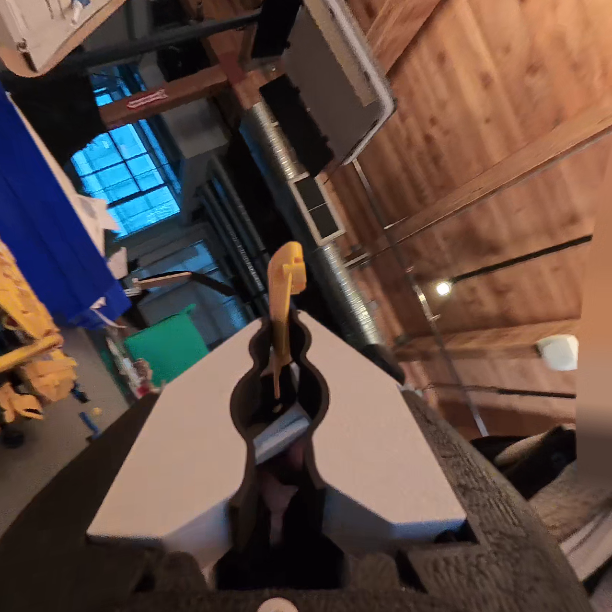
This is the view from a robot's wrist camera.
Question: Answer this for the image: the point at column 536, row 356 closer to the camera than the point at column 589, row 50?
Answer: no

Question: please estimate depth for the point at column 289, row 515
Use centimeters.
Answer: 24 cm

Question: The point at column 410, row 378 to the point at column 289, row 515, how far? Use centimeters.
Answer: 488 cm

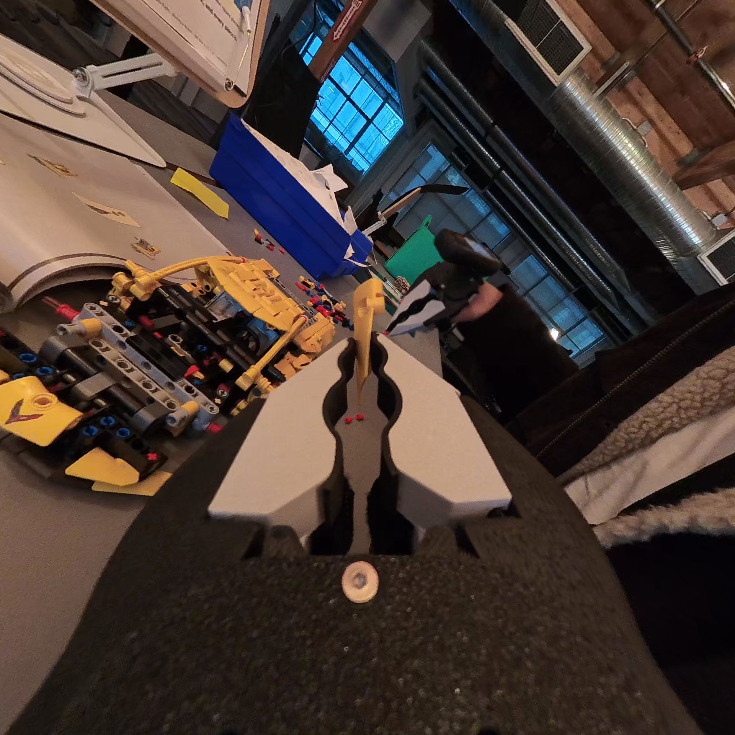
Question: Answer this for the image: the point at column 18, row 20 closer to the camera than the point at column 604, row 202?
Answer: yes

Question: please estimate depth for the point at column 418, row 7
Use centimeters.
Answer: 426 cm

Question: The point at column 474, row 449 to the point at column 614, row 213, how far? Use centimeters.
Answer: 569 cm

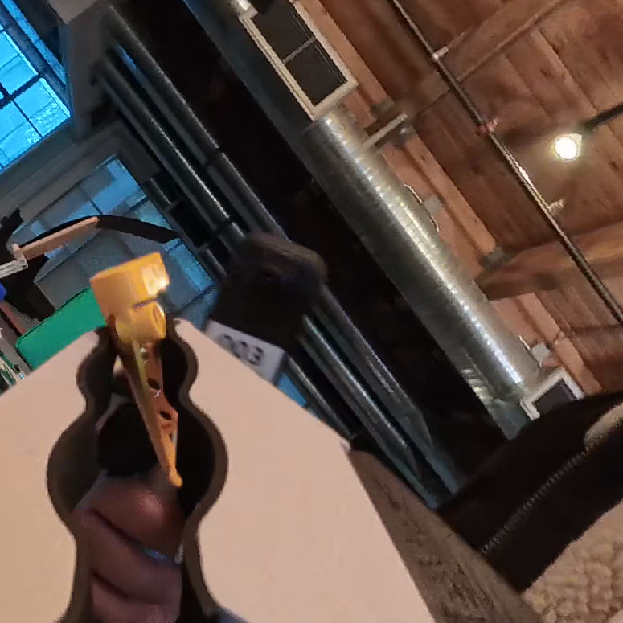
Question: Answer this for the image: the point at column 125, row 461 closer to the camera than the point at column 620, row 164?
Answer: yes

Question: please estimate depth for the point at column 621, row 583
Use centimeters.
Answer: 30 cm

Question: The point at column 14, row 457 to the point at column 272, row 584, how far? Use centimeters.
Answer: 4 cm

